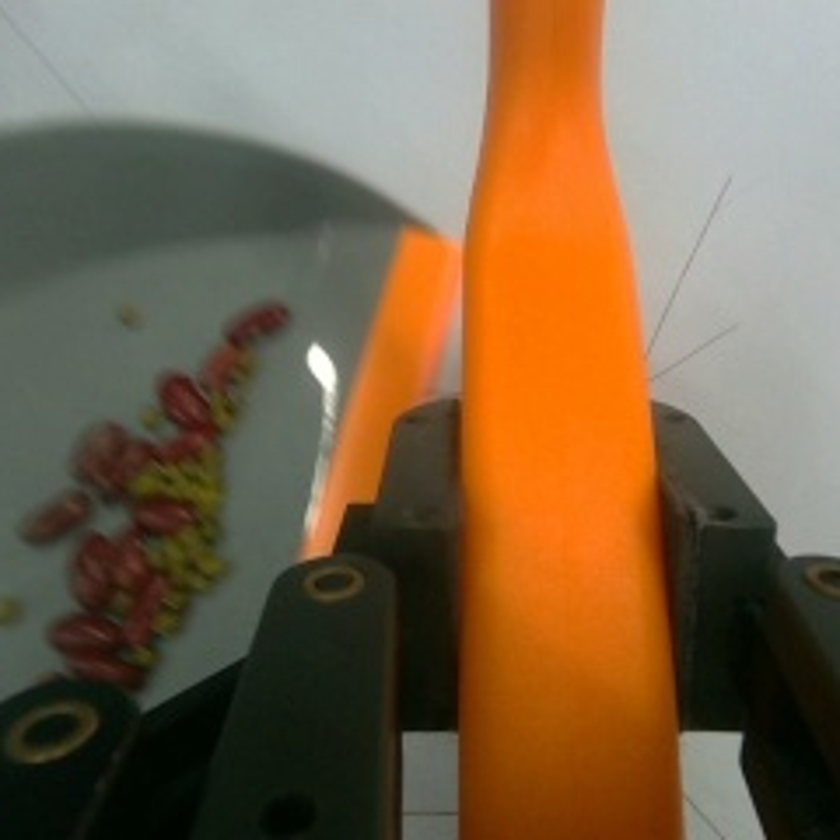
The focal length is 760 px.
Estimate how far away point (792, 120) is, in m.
0.20
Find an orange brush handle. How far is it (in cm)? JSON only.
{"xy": [568, 726], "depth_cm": 7.4}
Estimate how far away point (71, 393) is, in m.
0.18
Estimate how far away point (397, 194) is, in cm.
20.2
